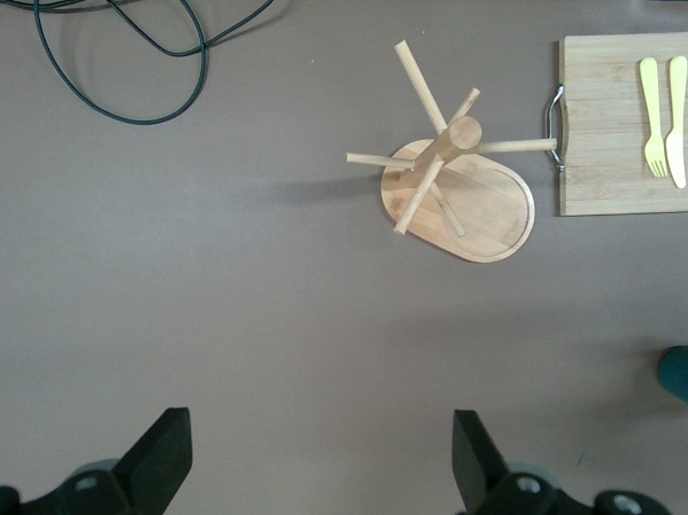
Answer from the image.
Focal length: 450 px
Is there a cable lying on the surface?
Yes, a dark cable is looped near the top left corner.
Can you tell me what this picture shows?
A view from above of a grey surface with a wooden stand with pegs, wooden boards, pale yellow cutlery, a dark cable and part of a teal object, with two black gripper fingers at the bottom.
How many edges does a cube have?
Twelve edges
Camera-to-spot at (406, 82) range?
Maybe 61.0 cm.
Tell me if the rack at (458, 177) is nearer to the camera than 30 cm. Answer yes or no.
no
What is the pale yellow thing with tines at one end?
A fork
